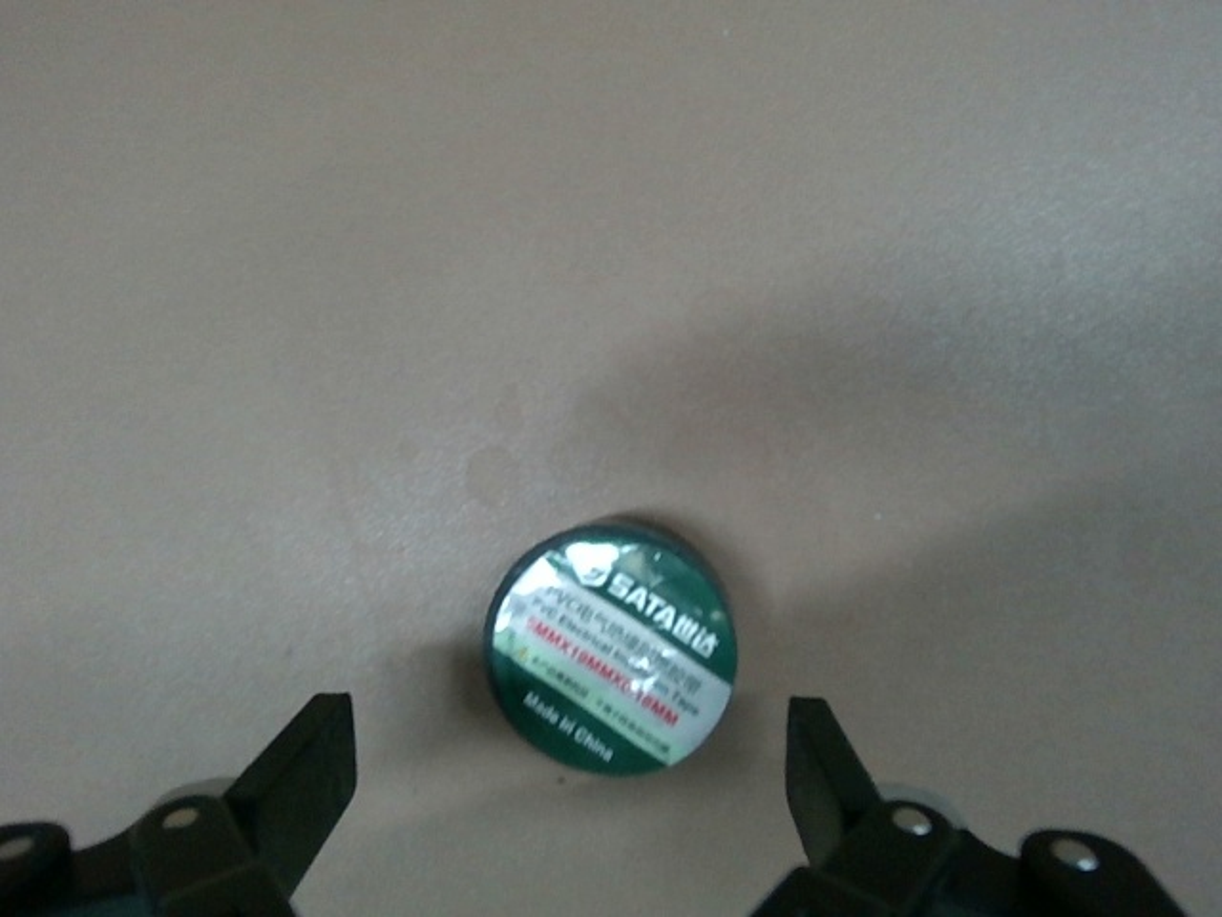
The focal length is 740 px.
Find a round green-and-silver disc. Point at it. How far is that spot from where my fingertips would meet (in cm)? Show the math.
Where the fingertips would meet: at (570, 746), depth ≈ 16.4 cm
Round green-and-silver disc: at (615, 648), depth ≈ 14.4 cm
Forward = object depth - fingertip depth = 14.4 - 16.4 = -2.0 cm
Right of the fingertips ≈ 1.0 cm
Down from the fingertips ≈ -2.7 cm
Straight-line distance = sqrt(forward^2 + right^2 + down^2) = sqrt((-2.0)^2 + 1.0^2 + (-2.7)^2) = 3.5 cm
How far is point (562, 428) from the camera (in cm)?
16.7
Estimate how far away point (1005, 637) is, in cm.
15.8
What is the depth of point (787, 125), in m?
0.161
